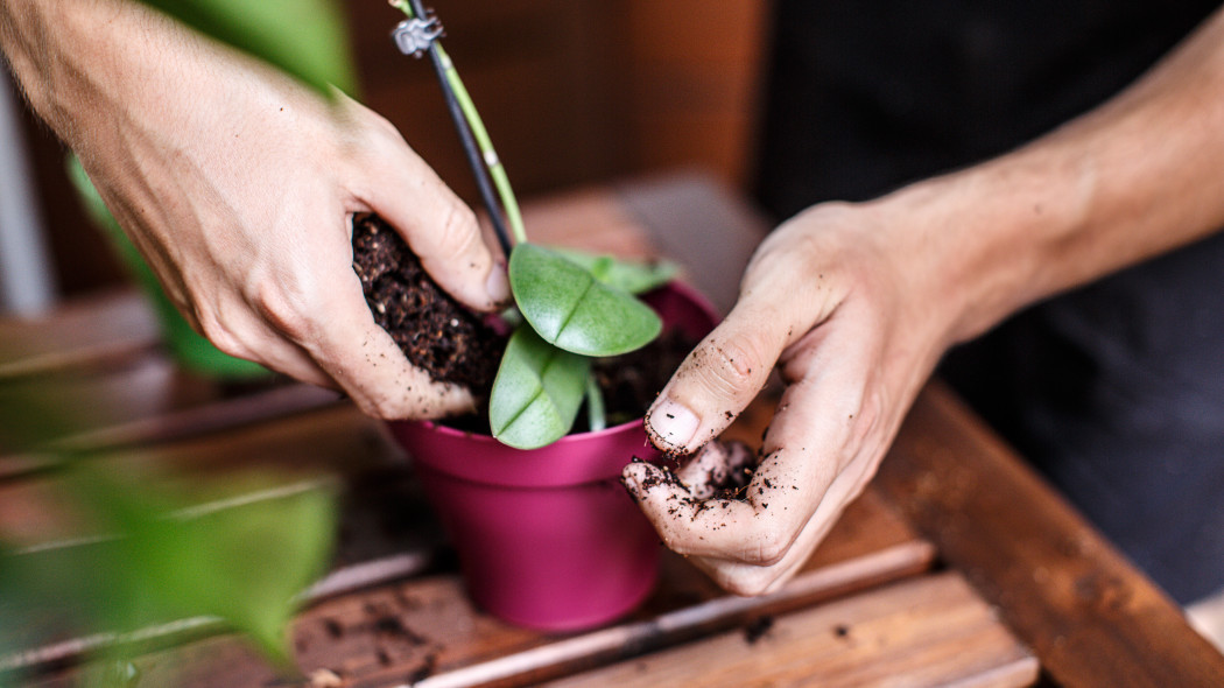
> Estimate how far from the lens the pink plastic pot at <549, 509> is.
Approx. 403 millimeters.
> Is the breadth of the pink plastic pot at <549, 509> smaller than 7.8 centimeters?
No.
